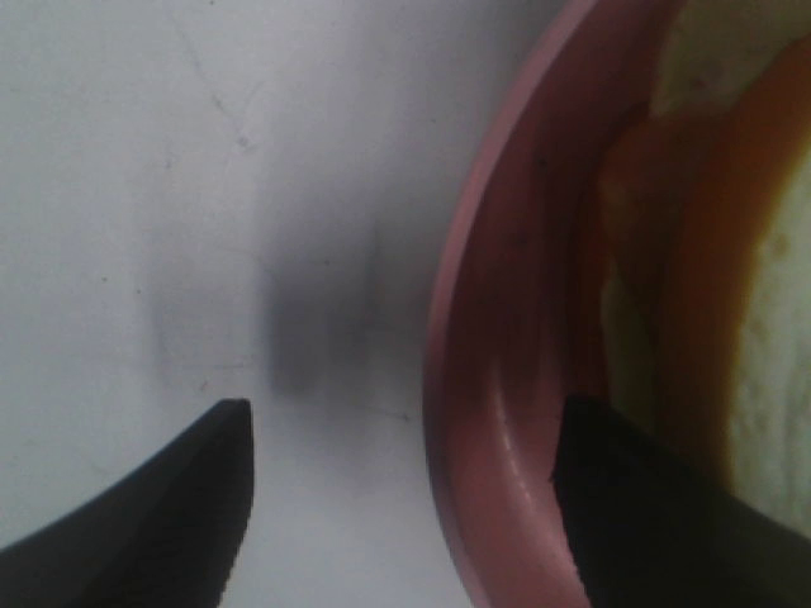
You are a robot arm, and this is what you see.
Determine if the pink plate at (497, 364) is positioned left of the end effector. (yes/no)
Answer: no
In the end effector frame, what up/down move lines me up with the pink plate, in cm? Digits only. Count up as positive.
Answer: 0.6
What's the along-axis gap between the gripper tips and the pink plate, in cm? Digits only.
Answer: 2.0
